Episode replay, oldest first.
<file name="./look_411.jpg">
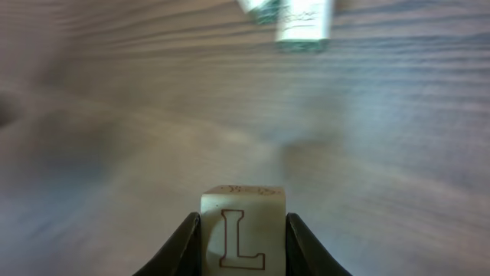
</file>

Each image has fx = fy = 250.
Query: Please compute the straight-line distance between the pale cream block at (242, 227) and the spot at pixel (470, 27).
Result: About 191mm
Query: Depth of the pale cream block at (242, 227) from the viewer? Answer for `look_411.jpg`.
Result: About 83mm
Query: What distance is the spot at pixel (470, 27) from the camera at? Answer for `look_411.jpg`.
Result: About 157mm
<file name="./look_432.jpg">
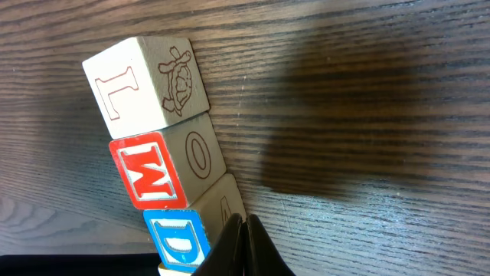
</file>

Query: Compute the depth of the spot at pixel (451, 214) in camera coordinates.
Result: About 82mm
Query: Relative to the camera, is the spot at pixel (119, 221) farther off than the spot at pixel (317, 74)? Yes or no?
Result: Yes
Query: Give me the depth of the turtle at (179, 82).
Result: About 91mm
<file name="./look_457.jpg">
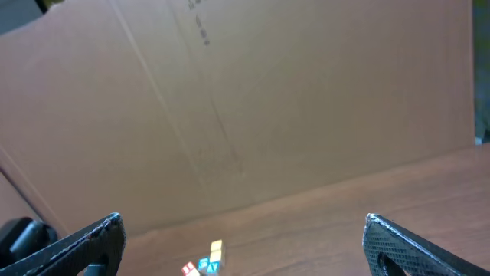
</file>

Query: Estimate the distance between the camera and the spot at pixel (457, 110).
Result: About 660mm
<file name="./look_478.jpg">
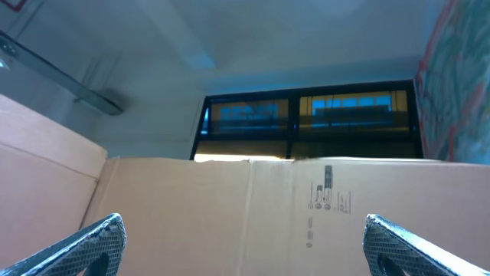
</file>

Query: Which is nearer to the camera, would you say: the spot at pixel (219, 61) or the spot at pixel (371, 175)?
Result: The spot at pixel (371, 175)
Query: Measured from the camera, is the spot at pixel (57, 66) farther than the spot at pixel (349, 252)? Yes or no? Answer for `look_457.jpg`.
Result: Yes
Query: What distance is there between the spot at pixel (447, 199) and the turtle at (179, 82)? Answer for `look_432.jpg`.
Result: About 100mm
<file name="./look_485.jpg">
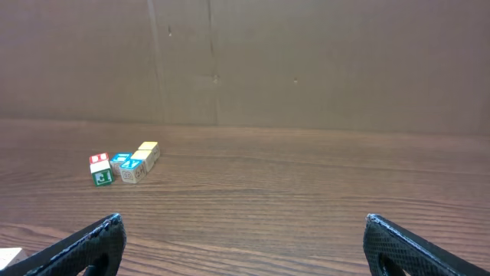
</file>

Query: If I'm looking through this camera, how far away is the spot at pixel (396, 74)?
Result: About 537mm
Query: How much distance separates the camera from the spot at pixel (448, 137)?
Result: About 567mm
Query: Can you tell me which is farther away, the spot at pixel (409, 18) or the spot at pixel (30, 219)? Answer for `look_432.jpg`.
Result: The spot at pixel (30, 219)
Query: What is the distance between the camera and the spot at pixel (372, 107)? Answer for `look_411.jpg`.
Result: About 176mm
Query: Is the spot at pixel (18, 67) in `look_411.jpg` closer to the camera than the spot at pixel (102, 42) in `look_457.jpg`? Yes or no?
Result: Yes
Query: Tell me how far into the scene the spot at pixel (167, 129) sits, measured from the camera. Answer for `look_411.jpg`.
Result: About 229mm
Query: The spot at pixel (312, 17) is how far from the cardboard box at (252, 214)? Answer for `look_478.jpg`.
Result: About 1762mm
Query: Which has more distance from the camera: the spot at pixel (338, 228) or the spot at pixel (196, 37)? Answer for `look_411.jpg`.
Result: The spot at pixel (196, 37)
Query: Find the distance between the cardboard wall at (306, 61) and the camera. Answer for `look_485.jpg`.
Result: About 554mm
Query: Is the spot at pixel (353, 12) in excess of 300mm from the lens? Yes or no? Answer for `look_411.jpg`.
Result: No
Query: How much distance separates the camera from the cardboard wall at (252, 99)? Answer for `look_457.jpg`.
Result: About 695mm
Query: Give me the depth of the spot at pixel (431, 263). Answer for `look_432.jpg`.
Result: About 90mm
